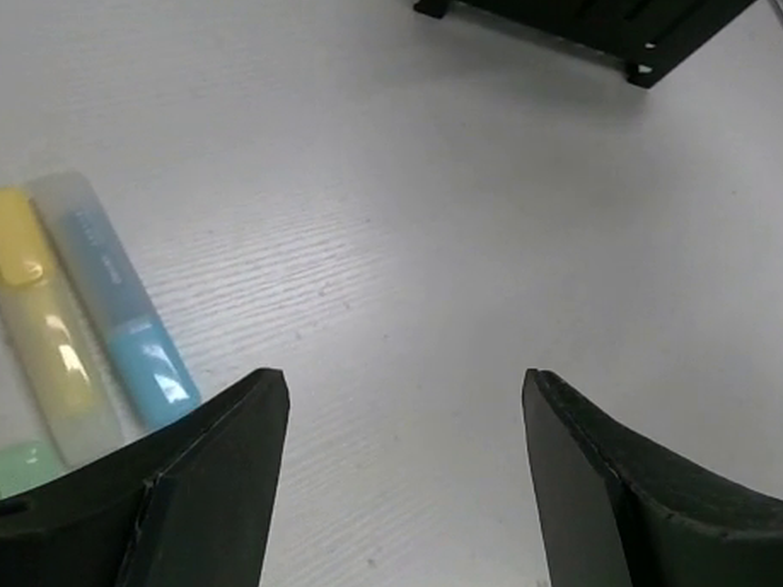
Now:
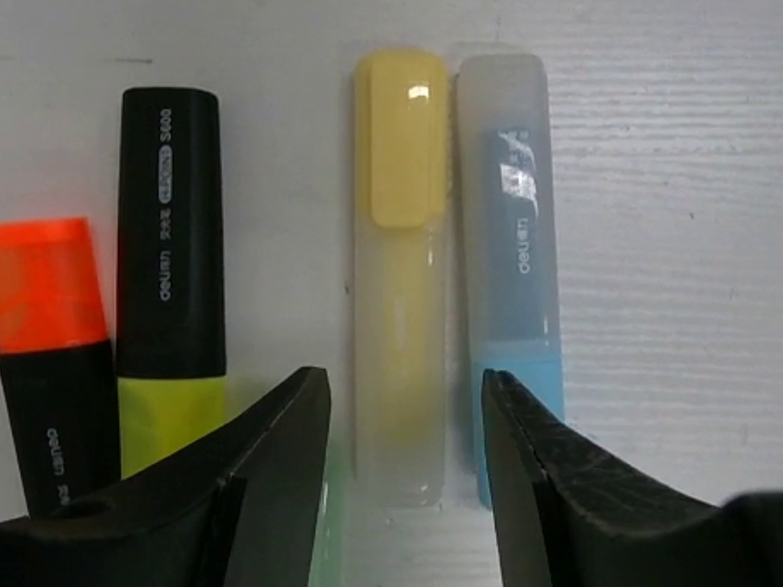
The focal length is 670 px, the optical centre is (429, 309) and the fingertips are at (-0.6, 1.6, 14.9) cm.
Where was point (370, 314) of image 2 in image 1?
[27, 341]
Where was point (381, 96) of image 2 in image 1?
out of view
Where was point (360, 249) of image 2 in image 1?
[5, 305]
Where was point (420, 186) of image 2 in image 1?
[33, 255]
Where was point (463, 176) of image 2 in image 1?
[58, 246]
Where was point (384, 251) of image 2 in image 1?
[21, 298]
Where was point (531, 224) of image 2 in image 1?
[111, 256]
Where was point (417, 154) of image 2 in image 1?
[22, 238]
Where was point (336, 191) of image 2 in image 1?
out of view
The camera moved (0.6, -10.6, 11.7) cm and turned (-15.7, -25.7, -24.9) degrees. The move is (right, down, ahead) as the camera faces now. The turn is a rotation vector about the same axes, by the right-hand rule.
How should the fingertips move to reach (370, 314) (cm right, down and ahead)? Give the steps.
Match in image 1: (27, 341)
Lens distortion: small
Corrected for the turn = (27, 341) rotated by (15.7, 25.7, 24.9) degrees = (409, 68)
Disparity in y = 68 − 314 = -246 px
Pixels from centre = 68 − 309 = -241 px
Depth = (focal length × move down − pixels from centre × move ahead) / disparity = (670 × (-10.6) − (-241) × 11.7) / (-246) = (-7102 − (-2819.7)) / (-246) = -4282.3 / (-246) = 17.4 cm
Right of the camera = (x − centre x) × depth / focal length = (370 − 429) × 17.4 / 670 = -1.5 cm
Down from the camera = (y − centre y) × depth / focal length = (314 − 309) × 17.4 / 670 = 0.1 cm
From the fingertips = (right, down, depth) − fingertips = (-1.5, 0.1, 17.4) − (-0.6, 1.6, 14.9) = (-0.9, -1.5, 2.5) cm
Between the fingers? no
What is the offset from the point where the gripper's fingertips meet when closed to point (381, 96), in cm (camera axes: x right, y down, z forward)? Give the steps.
Match in image 1: out of view, so can't triangulate
Depth by eye ≈ 16.3 cm
Right of the camera = (x − centre x) × depth / focal length = (381 − 429) × 16.3 / 670 = -1.2 cm
Down from the camera = (y − centre y) × depth / focal length = (96 − 309) × 16.3 / 670 = -5.2 cm
From the fingertips = (right, down, depth) − fingertips = (-1.2, -5.2, 16.3) − (-0.6, 1.6, 14.9) = (-0.6, -6.8, 1.4) cm
Between the fingers? no
